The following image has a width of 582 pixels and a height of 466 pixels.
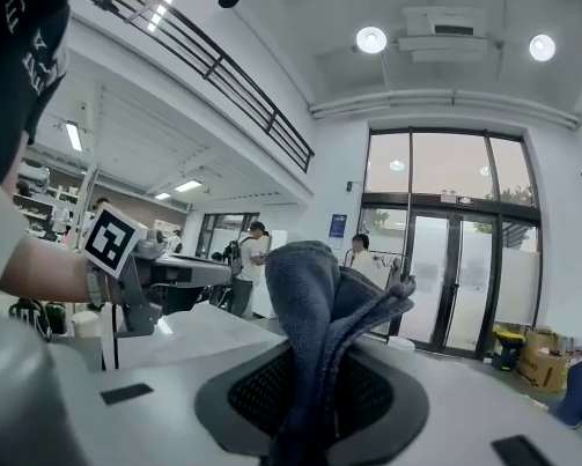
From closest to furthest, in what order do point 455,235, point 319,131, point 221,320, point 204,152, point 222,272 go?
1. point 222,272
2. point 221,320
3. point 455,235
4. point 204,152
5. point 319,131

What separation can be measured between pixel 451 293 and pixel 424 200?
166.7cm

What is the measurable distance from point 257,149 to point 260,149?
0.234ft

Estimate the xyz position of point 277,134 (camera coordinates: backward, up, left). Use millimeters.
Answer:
(-3085, 1812, 286)

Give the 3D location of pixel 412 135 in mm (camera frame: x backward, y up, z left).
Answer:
(-3005, 2163, -2498)

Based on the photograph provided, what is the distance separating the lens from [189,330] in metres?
0.630

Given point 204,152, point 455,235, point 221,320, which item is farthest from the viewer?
point 204,152

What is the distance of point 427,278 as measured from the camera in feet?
7.525

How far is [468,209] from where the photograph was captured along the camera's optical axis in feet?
6.884

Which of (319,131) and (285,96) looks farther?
(319,131)

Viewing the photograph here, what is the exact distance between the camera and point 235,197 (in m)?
5.082

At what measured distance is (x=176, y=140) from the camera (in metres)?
2.716

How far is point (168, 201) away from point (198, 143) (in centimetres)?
410.6

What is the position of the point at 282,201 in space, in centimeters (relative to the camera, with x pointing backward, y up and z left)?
(-409.7, 72.7, 19.3)

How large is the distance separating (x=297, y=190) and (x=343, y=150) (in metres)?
1.388

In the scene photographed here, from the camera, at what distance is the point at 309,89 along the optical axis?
3.547m

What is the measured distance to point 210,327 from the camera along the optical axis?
2.299 ft

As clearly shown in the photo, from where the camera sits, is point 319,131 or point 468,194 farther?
point 319,131

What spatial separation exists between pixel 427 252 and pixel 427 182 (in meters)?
1.341

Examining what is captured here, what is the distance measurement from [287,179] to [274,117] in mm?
1164

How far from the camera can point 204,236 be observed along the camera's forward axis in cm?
621.1

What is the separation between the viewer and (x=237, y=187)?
437.0cm
